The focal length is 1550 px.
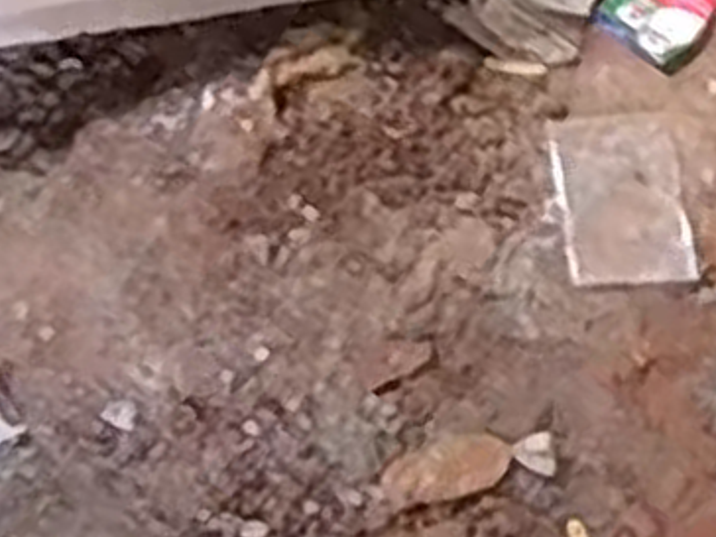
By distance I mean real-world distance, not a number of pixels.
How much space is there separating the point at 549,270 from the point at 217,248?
1.009ft

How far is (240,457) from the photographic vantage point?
4.661ft

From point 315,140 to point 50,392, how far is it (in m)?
0.339

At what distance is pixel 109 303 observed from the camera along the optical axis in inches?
57.05

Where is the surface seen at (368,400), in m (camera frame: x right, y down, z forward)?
(0.010, 0.120, 1.421)

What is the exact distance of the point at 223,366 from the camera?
1.432 metres

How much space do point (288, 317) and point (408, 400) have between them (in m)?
0.133

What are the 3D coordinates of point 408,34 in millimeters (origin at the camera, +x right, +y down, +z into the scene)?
(49, -228, 1499)

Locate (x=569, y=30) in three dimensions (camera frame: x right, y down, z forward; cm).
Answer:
(20.9, -23.5, 151.3)

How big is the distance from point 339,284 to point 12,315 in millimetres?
308

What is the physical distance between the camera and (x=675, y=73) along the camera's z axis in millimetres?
1500

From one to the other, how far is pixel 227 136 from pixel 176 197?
7.4 cm

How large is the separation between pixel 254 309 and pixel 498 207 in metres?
0.245

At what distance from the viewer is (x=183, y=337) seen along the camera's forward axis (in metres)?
1.438

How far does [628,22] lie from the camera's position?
1.517m

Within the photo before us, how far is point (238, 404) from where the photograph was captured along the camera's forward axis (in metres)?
1.427

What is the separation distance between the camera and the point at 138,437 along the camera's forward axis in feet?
4.707

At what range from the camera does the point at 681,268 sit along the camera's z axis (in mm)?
1431
